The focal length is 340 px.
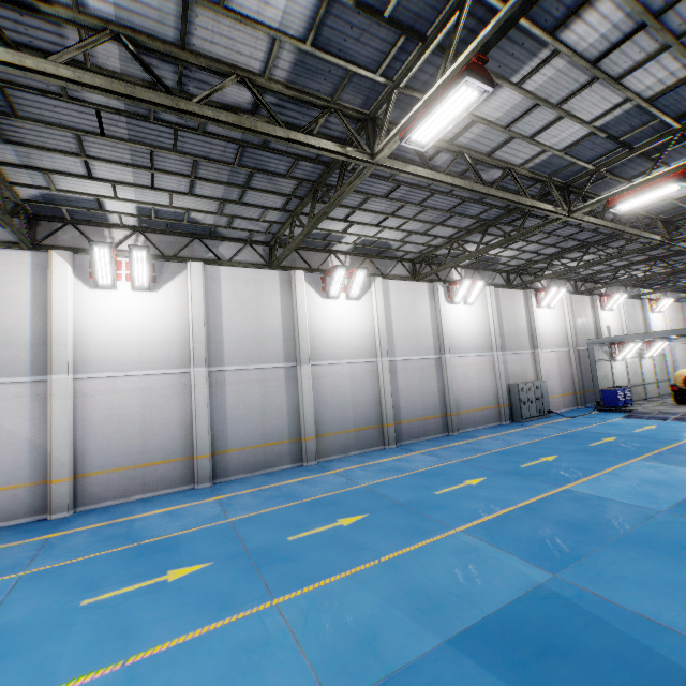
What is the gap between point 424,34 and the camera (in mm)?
5914

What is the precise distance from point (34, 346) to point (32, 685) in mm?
9143

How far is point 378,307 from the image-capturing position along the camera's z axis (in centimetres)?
1619

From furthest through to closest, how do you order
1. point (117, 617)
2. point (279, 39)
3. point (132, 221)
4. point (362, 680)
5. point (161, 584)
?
point (132, 221), point (161, 584), point (279, 39), point (117, 617), point (362, 680)

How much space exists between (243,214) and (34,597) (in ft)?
35.3

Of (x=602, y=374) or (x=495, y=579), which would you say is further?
(x=602, y=374)

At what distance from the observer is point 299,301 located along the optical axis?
46.9 ft

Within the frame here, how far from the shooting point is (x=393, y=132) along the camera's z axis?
6.80 metres

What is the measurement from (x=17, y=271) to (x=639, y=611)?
16.0 metres

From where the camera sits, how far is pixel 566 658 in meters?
3.98

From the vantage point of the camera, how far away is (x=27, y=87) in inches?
247

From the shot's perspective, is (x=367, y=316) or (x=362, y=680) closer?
(x=362, y=680)

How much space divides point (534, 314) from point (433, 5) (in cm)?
1999

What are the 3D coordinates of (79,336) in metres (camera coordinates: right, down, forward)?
(-8.31, -0.22, 10.84)

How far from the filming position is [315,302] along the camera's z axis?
1491 cm

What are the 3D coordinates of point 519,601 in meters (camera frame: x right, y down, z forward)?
(2.56, 3.76, 4.98)

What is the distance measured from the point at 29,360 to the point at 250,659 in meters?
10.6

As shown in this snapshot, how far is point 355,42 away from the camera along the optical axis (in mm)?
5953

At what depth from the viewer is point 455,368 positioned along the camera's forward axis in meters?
18.4

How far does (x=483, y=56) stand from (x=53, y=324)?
1262 centimetres

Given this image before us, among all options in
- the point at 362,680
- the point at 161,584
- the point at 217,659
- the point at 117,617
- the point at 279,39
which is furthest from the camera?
the point at 161,584

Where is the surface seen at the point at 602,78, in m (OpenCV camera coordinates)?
(5.35, -5.44, 7.06)

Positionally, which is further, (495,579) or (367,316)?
(367,316)
